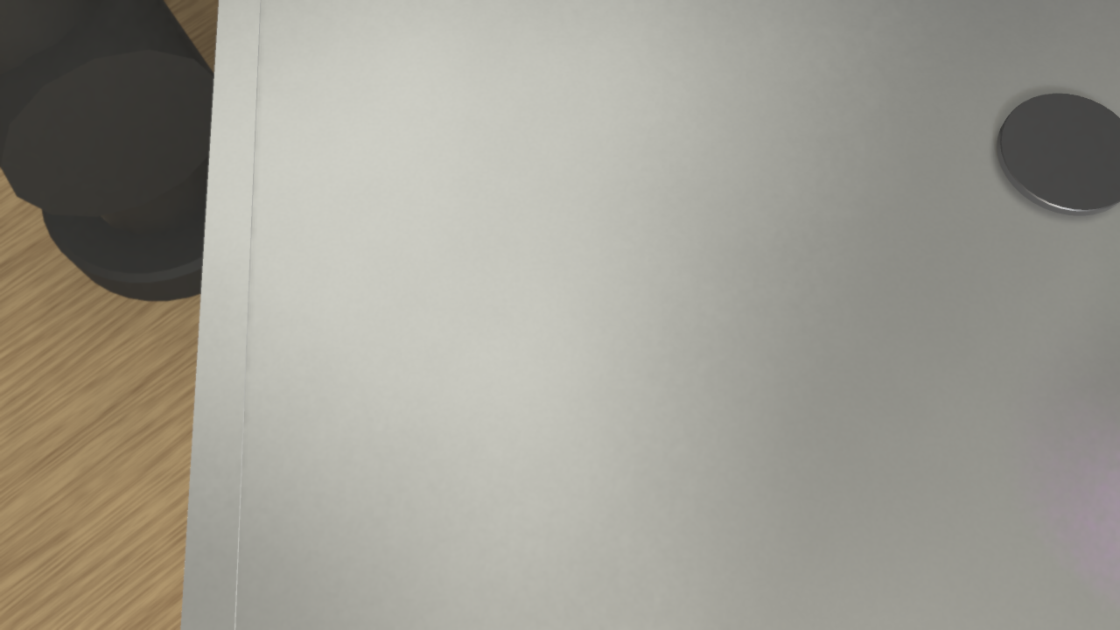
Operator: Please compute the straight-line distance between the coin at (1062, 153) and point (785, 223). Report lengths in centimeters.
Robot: Approx. 5.3 centimeters
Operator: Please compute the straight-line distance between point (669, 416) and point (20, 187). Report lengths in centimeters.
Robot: Approx. 41.4 centimeters
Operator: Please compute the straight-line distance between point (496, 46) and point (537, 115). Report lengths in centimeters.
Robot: Approx. 1.8 centimeters
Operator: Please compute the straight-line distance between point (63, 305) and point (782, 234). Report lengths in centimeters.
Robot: Approx. 55.0 centimeters
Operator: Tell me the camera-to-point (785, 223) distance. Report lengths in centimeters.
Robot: Approx. 18.1 centimeters
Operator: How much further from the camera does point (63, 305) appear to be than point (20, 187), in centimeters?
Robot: Approx. 14.1 centimeters
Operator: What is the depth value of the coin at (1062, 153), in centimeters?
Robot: Approx. 18.4 centimeters
